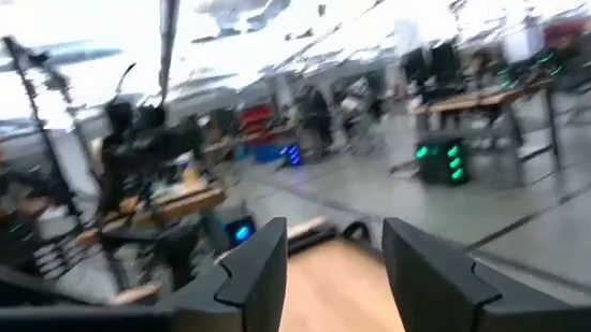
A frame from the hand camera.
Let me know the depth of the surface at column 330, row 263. 0.727 meters
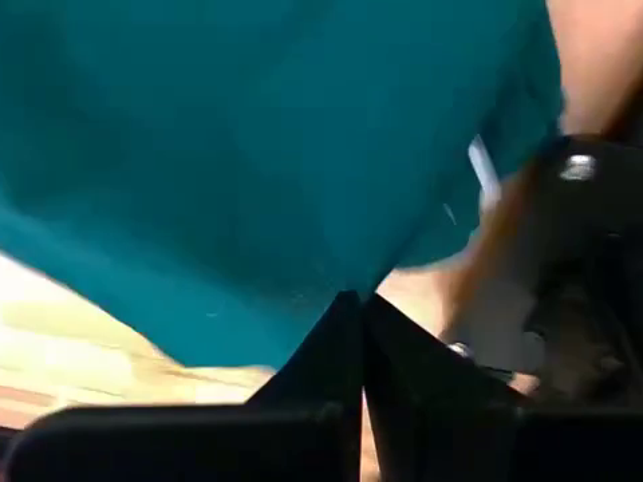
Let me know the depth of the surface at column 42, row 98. 0.156 meters
